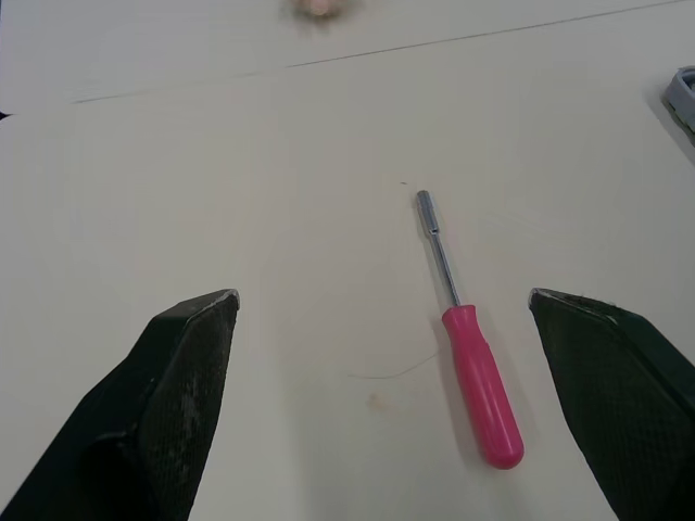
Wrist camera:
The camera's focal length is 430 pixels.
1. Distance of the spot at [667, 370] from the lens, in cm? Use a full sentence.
The spot at [667, 370] has a depth from the camera of 6.3 cm.
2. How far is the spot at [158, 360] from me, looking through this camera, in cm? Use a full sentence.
Looking through the camera, the spot at [158, 360] is about 6.5 cm away.
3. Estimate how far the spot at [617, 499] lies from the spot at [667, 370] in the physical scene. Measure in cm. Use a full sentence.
The estimated distance from the spot at [617, 499] to the spot at [667, 370] is 2.5 cm.
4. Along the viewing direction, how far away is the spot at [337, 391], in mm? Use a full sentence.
The range from the camera to the spot at [337, 391] is 233 mm.
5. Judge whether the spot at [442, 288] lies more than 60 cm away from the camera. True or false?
False.
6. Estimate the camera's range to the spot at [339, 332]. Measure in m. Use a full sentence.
The spot at [339, 332] has a depth from the camera of 0.250 m.
